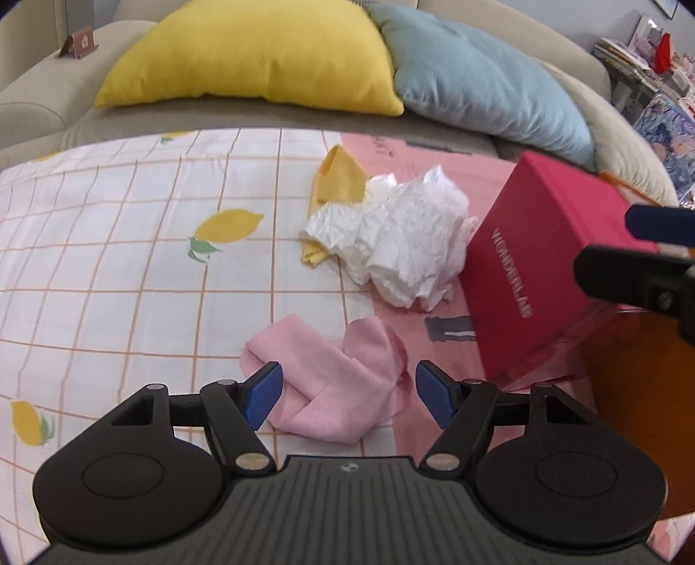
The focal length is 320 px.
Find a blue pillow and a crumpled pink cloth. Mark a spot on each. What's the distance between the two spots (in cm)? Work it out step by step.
Blue pillow: at (487, 83), depth ~ 36.1 cm
Crumpled pink cloth: at (343, 383), depth ~ 17.6 cm
Offset in the image plane ~ 40.1 cm
Depth offset = 36.1 - 17.6 = 18.5 cm
Total distance = sqrt(offset in the image plane**2 + depth offset**2) = sqrt(40.1**2 + 18.5**2) = 44.2 cm
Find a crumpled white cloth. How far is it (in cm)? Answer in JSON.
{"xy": [400, 235], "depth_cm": 21.0}
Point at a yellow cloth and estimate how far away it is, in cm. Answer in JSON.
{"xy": [335, 182], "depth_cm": 26.0}
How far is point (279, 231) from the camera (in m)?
0.250
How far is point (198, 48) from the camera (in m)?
0.291
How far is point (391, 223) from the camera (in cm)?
21.6
